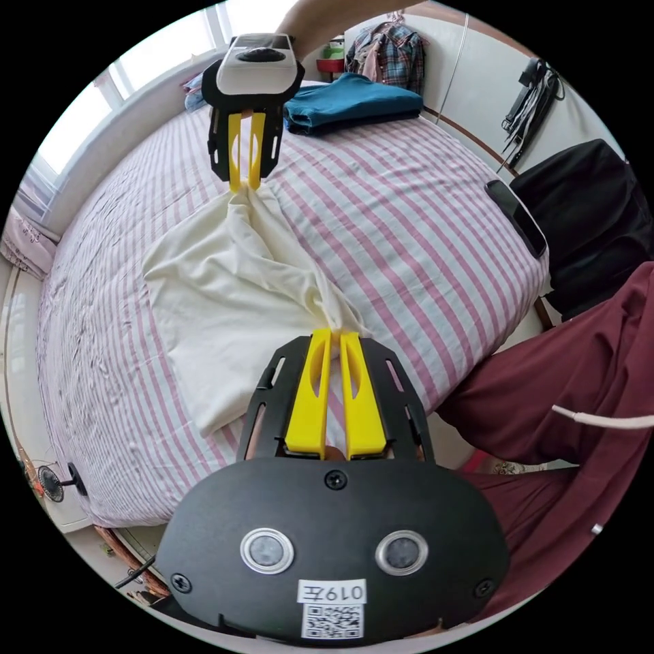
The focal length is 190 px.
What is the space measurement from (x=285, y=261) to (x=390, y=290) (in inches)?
4.47

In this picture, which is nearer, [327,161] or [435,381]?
[435,381]

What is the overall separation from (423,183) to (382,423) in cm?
31.3

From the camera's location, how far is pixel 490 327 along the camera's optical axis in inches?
7.25

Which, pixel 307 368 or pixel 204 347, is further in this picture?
pixel 204 347

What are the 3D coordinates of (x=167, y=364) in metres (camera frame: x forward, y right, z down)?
(0.194, -0.213, 0.044)

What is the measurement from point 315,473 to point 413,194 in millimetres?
305

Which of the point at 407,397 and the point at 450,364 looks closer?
the point at 407,397

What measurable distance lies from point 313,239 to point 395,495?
0.231m

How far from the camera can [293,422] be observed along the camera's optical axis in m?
0.068

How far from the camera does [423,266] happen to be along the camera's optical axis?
0.638 ft

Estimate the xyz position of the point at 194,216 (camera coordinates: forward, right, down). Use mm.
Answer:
(202, -194, -162)

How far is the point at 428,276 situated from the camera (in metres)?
0.192

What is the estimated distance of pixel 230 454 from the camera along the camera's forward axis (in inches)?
6.54

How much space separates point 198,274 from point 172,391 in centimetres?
15.0

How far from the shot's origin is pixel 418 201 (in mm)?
209

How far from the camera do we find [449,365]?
178 mm

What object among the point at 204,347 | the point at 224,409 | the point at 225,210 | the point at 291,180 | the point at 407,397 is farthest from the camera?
the point at 291,180

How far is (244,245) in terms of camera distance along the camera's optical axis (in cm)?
18.7

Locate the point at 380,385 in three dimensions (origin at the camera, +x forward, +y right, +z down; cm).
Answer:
(8.3, 2.2, 2.5)

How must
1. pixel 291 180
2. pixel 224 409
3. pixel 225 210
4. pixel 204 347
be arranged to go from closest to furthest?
pixel 224 409, pixel 204 347, pixel 225 210, pixel 291 180

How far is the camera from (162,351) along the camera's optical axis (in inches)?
7.72

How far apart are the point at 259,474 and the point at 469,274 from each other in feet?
0.863
